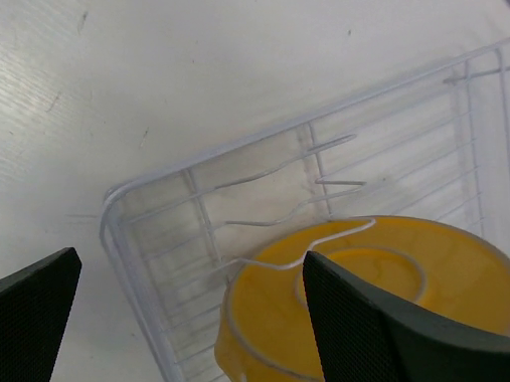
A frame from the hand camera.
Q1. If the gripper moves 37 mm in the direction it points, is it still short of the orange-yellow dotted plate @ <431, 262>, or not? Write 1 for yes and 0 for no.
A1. 1

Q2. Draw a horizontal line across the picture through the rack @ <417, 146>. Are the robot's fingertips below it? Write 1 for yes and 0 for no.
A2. 1

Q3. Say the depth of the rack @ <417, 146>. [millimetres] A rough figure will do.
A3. 394

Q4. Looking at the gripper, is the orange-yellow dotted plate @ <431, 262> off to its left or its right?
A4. right

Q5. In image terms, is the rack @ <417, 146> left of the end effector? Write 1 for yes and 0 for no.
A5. 0

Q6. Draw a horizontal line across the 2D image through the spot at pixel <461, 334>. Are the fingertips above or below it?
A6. above

